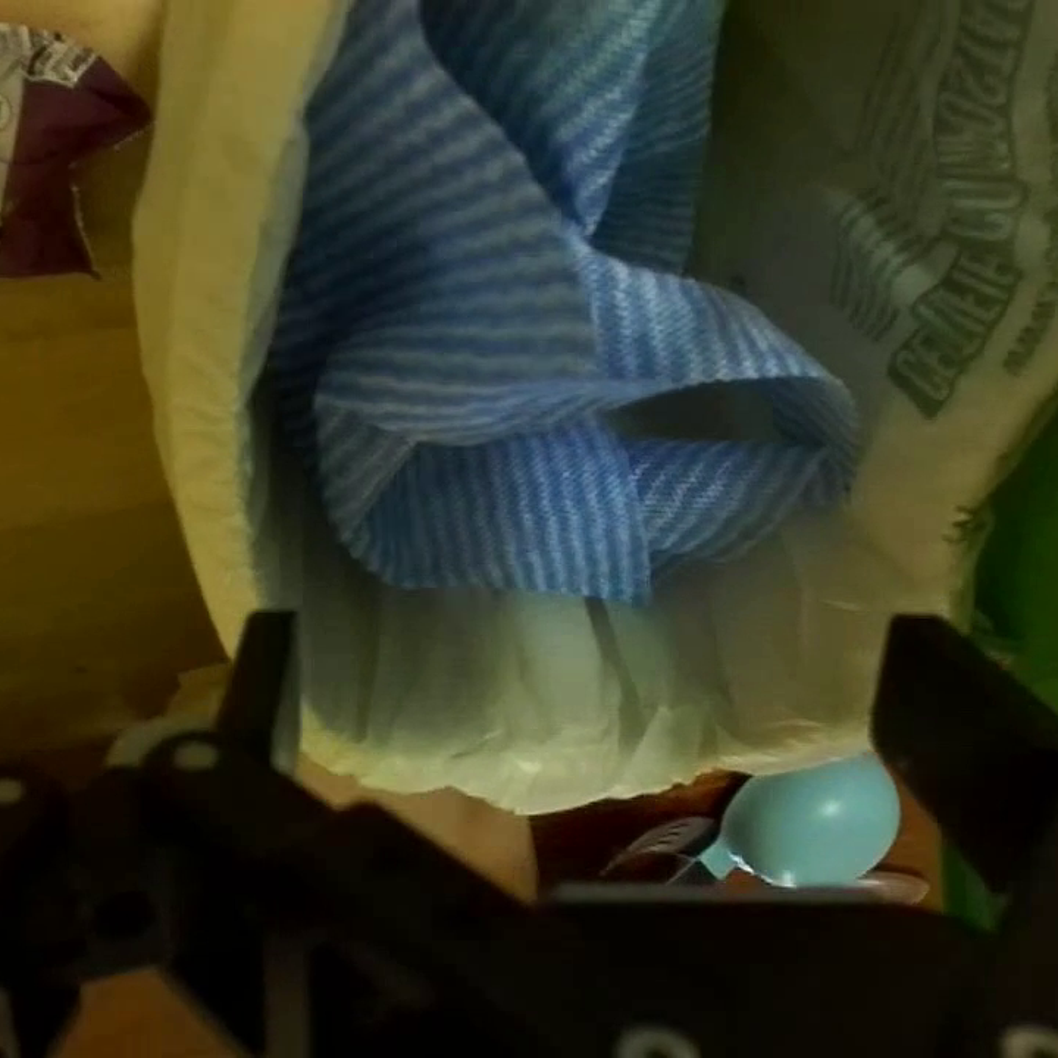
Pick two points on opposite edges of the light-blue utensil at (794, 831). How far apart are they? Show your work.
Physical span ≈ 6.9 cm
Edges: (723, 847), (900, 809)
Span in the image = √((900 − 723)² + (847 − 809)²) = 181 px
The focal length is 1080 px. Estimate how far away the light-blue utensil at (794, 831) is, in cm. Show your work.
Depth = focal length × physical span ÷ span in the image = 1080 × 6.9 ÷ 181 = 41.2 cm
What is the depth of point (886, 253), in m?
0.250
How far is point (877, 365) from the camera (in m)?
0.260
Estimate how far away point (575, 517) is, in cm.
29.1
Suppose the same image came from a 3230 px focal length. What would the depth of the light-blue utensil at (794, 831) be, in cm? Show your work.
Depth = focal length × physical span ÷ span in the image = 3230 × 6.9 ÷ 181 = 123.1 cm
